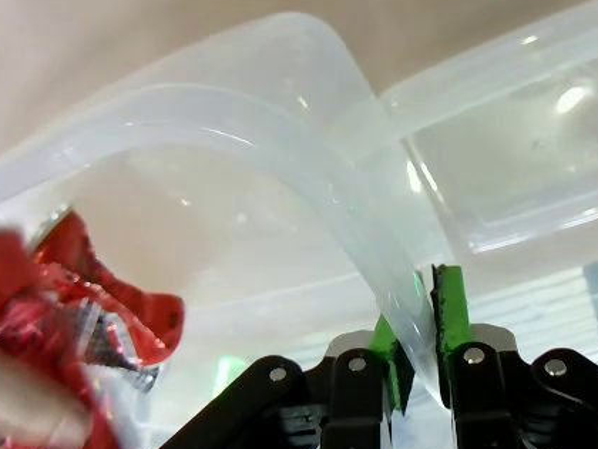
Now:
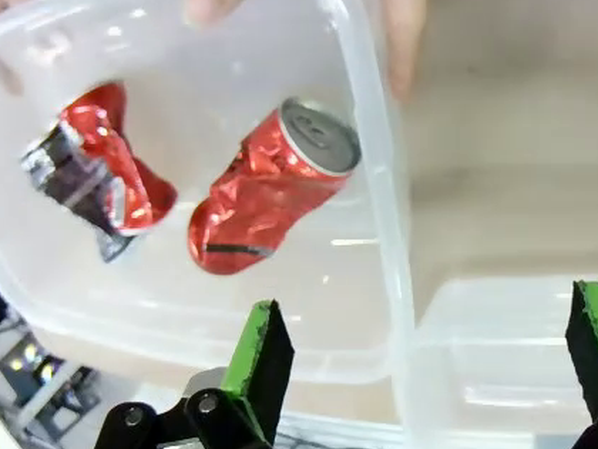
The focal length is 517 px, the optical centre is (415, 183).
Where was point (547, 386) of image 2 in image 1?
[570, 197]
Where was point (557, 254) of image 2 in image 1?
[504, 3]
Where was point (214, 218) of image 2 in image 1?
moved
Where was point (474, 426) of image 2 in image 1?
[503, 282]
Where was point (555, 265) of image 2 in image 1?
[509, 20]
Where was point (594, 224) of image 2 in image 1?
out of view
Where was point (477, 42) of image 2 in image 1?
out of view
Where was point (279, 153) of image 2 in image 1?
moved
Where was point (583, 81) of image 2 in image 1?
out of view
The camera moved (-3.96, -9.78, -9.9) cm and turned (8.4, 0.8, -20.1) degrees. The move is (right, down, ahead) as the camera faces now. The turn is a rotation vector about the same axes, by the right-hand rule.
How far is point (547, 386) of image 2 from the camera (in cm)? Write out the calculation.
Match in image 1: (570, 197)
Lens distortion: too large to triangulate
Estimated depth ≈ 47.2 cm
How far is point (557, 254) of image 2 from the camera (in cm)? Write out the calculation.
Match in image 1: (504, 3)
Lens distortion: too large to triangulate
Estimated depth ≈ 40.6 cm
